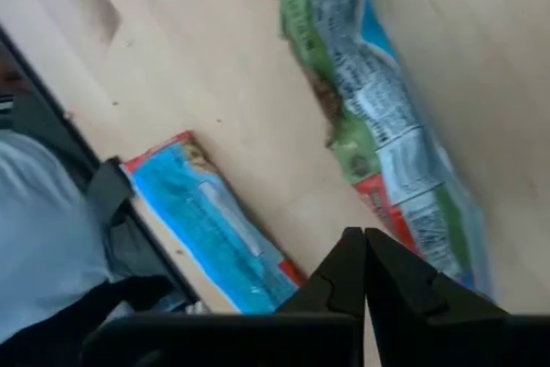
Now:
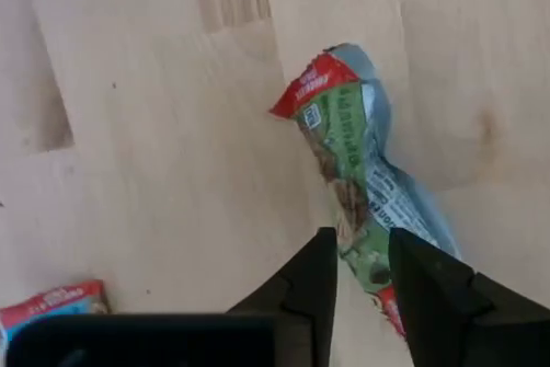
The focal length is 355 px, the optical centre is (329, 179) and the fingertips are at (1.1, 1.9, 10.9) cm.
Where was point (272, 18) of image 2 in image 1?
out of view
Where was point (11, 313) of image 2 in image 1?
[132, 163]
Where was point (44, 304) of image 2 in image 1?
[151, 152]
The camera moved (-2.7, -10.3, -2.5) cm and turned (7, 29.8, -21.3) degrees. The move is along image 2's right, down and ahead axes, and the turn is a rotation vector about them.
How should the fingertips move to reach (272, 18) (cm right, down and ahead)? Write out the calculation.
Same point in image 1: out of view, so can't triangulate
Depth ≈ 14.2 cm
Right of the camera = (x − centre x) × depth / focal length = (272 − 329) × 14.2 / 355 = -2.3 cm
Down from the camera = (y − centre y) × depth / focal length = (18 − 179) × 14.2 / 355 = -6.4 cm
Offset = (right, down, depth) − fingertips = (-2.3, -6.4, 14.2) − (1.1, 1.9, 10.9) = (-3.4, -8.3, 3.3) cm
Between the fingers? no
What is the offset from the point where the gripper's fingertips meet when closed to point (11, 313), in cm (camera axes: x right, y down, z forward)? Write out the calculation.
Same point in image 1: (132, 163)
Lens distortion: small
Without the rotation = (132, 163) rotated by (-7, -29.8, 21.3) degrees = (-212, 46)
Shift in y = 46 − 313 = -267 px
Pixels from centre = 46 − 179 = -133 px
Depth = (focal length × move down − pixels from centre × move ahead) / shift = (355 × (-10.3) − (-133) × (-2.5)) / (-267) = (-3656.5 − 332.5) / (-267) = -3989 / (-267) = 14.9 cm
Right of the camera ≈ -13.5 cm
Down from the camera ≈ 5.7 cm
Offset = (right, down, depth) − fingertips = (-13.5, 5.7, 14.9) − (1.1, 1.9, 10.9) = (-14.6, 3.8, 4.0) cm
Between the fingers? no
